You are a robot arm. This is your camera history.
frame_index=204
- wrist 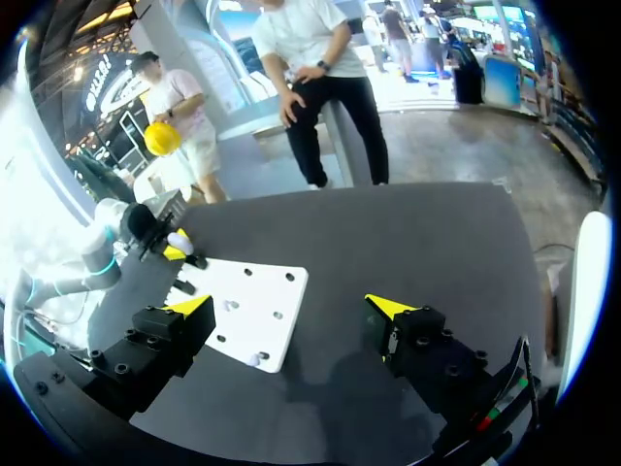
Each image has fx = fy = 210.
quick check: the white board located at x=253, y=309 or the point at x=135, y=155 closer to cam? the white board located at x=253, y=309
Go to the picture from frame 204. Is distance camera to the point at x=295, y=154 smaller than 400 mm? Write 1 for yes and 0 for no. 0
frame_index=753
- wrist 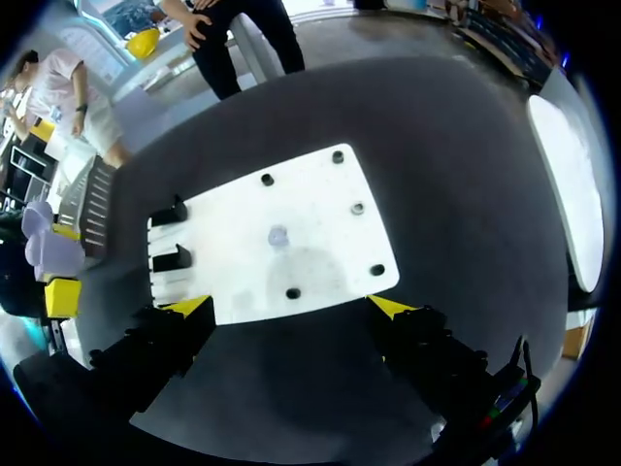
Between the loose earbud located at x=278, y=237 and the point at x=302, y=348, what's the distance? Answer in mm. 113 mm
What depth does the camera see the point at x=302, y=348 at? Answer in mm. 177 mm
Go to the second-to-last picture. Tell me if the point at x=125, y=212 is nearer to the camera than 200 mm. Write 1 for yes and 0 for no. 0
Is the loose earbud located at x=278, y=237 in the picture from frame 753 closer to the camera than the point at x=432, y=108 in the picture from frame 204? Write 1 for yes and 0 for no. 1
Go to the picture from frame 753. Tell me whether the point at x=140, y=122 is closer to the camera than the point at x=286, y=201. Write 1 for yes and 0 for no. 0
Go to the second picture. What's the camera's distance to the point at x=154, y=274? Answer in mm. 229 mm
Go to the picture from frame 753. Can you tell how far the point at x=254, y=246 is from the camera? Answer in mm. 208 mm
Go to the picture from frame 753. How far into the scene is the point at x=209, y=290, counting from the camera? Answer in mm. 208 mm
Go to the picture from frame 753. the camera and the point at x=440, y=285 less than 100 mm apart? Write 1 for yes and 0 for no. 0
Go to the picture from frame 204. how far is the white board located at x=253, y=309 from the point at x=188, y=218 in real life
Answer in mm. 407 mm
